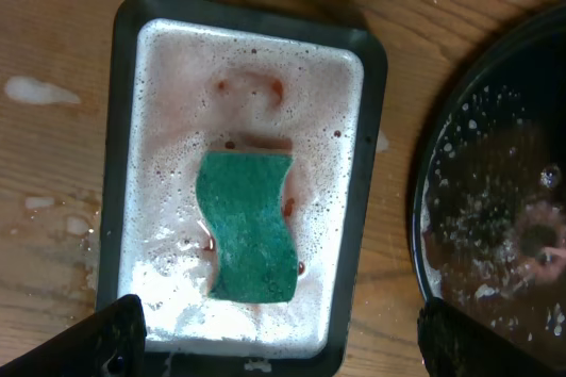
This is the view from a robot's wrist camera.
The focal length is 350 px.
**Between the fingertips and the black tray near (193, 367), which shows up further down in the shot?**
the black tray near (193, 367)

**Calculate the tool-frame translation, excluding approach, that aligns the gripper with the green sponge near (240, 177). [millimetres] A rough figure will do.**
left by 30 mm, then down by 28 mm

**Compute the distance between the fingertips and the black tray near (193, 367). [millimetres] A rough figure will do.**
217 mm

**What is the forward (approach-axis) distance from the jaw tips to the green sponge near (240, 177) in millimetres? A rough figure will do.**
159 mm

